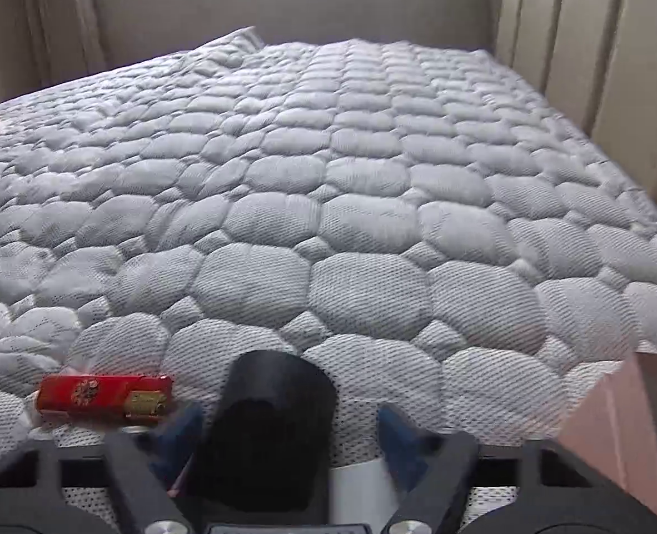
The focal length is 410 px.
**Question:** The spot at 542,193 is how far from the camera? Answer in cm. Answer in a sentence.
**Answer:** That's 33.5 centimeters.

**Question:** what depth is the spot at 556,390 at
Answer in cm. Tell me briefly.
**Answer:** 18.0 centimeters or so.

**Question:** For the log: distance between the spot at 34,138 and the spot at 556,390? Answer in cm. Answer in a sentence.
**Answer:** The distance is about 77.5 centimeters.

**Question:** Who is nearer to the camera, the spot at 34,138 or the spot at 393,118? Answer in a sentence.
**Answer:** The spot at 393,118 is nearer the lens.

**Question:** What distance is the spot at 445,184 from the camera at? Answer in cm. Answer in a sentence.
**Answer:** Its depth is about 34.0 centimeters.

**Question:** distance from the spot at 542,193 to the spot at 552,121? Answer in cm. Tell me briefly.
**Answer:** About 25.1 centimeters, straight-line.

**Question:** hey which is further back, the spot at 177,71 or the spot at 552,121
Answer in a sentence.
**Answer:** That's the spot at 177,71.

